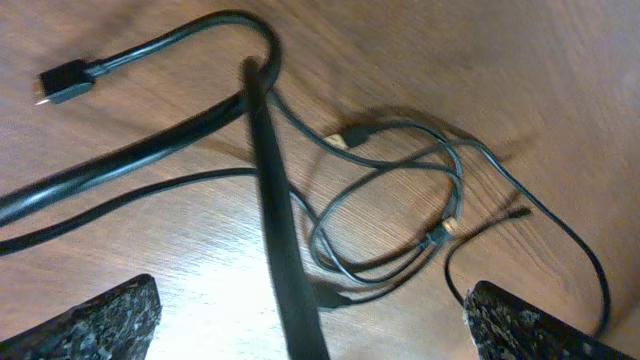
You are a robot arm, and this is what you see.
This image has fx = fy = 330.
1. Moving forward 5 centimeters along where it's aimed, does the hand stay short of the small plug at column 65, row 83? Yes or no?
yes
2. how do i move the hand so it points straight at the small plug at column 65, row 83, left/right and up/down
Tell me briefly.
Just 12 centimeters to the left and 5 centimeters up.
